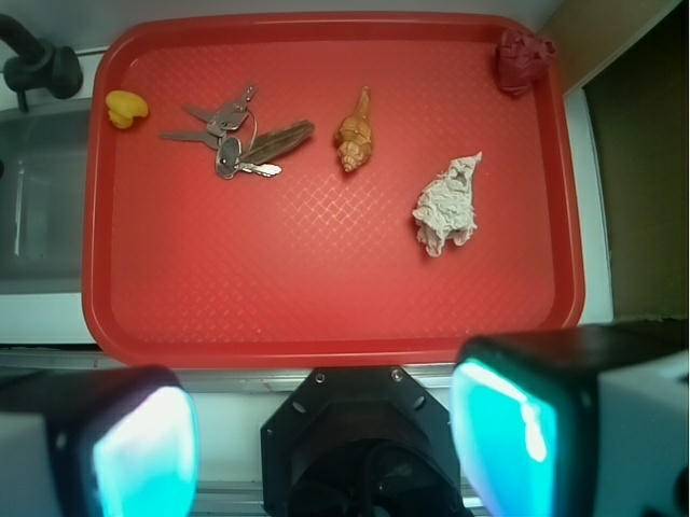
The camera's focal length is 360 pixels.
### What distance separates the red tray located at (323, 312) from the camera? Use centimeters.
29.1cm

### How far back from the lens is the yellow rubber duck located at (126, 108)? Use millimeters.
283mm

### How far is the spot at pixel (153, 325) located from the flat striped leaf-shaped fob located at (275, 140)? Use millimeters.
183mm

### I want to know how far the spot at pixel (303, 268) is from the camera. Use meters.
0.294m

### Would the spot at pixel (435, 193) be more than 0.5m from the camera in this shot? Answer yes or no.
no

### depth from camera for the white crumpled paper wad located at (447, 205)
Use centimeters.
27.4cm

